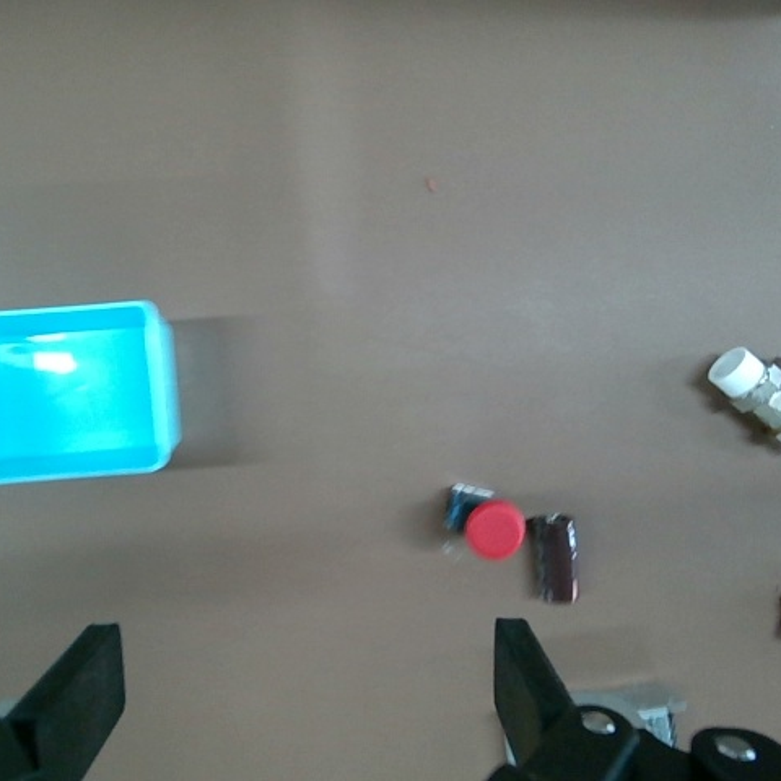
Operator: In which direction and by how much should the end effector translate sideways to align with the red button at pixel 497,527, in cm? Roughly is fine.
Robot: Approximately 10 cm to the right.
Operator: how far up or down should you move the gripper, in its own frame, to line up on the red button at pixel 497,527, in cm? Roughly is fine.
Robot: Move the gripper 4 cm down.
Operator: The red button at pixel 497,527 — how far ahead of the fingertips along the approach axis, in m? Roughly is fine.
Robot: 0.24 m in the pointing direction.
